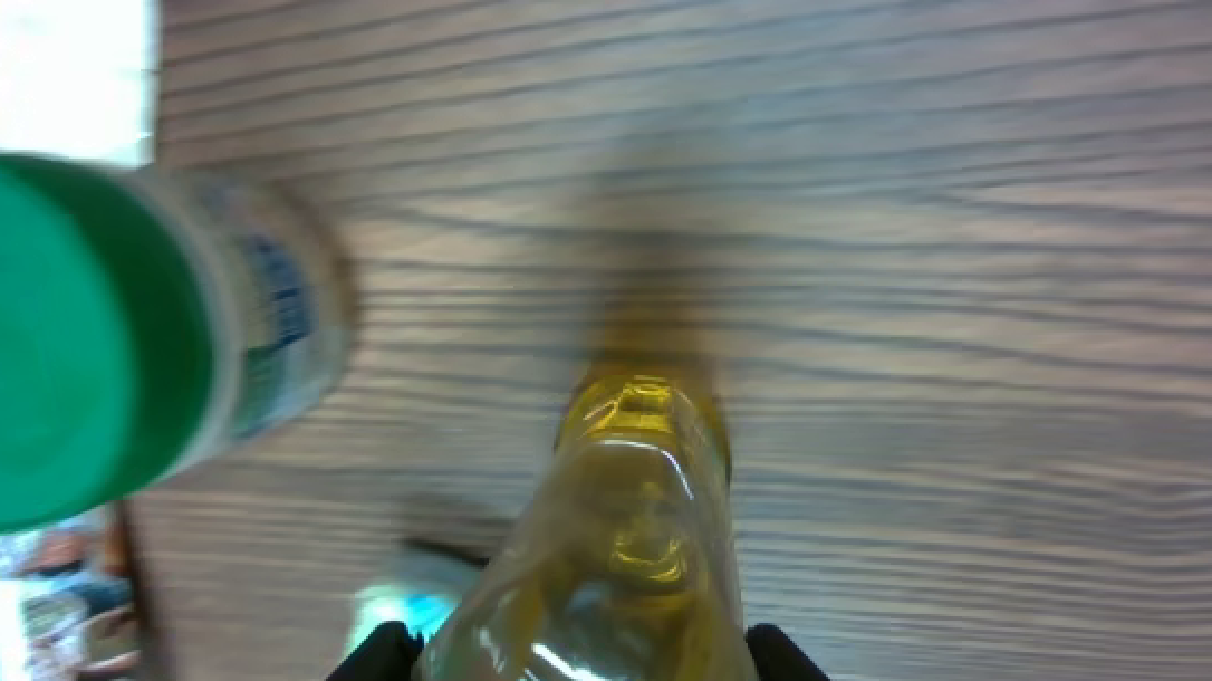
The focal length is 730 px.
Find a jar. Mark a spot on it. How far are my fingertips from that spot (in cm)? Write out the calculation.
Where the fingertips would meet: pixel (597, 664), depth ≈ 9.5 cm
Jar: pixel (121, 302), depth ≈ 11.6 cm
Forward = object depth − fingertip depth = 11.6 − 9.5 = 2.1 cm
Right of the fingertips ≈ -7.7 cm
Down from the fingertips ≈ -5.0 cm
Distance = √(forward² + right² + down²) = √(2.1² + (-7.7)² + (-5.0)²) = 9.4 cm
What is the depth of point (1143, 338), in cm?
17.5
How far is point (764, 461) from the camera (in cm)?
19.3
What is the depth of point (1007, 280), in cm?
17.6
